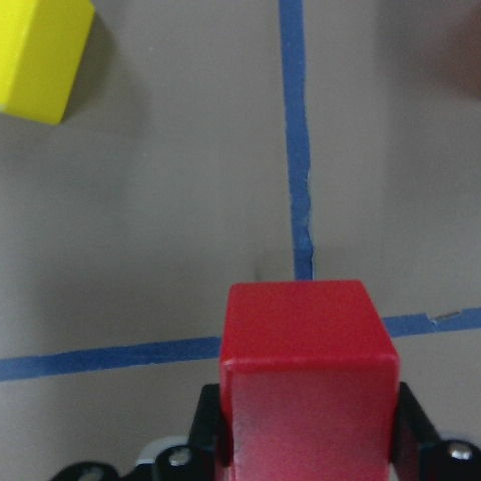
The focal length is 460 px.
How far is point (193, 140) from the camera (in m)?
0.193
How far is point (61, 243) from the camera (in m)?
0.195
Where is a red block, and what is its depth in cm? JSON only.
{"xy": [310, 358], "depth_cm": 12.8}
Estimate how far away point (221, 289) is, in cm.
20.2
